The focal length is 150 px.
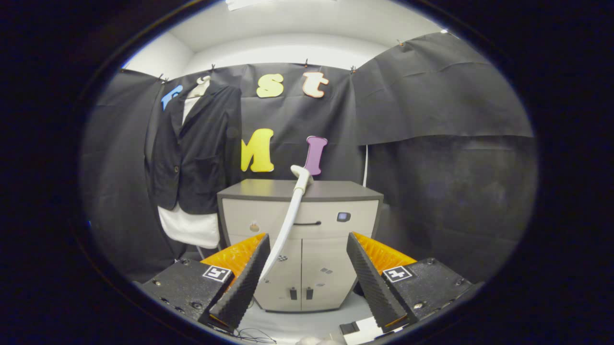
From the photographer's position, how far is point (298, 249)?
1.609 feet

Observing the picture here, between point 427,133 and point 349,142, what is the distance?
2.088 feet

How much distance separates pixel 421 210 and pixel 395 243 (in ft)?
1.01

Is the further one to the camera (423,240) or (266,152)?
(266,152)

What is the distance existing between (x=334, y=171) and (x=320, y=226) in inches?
27.15

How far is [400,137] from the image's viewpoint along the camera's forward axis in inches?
25.43

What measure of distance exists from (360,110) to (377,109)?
190mm

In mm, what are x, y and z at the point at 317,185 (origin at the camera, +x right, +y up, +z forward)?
(25, -54, 667)

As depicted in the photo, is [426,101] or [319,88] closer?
[426,101]

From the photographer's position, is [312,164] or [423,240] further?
[312,164]

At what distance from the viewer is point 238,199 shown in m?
0.44

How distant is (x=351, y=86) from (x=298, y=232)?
4.028ft

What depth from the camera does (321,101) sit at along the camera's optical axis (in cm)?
105.2

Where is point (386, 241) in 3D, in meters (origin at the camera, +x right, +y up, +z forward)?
(0.481, -0.494, 0.818)

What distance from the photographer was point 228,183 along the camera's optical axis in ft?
1.84

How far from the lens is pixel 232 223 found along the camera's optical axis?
1.463ft

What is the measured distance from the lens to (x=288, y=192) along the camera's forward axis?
0.50 meters

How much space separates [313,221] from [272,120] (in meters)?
0.85

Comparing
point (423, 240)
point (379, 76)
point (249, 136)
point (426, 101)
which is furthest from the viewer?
point (249, 136)

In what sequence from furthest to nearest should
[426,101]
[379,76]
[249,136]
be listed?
[249,136], [379,76], [426,101]

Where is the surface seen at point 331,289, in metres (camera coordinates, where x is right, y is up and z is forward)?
(0.101, -0.651, 0.549)

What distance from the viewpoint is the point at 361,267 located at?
0.09m

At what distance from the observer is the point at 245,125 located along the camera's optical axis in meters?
0.97
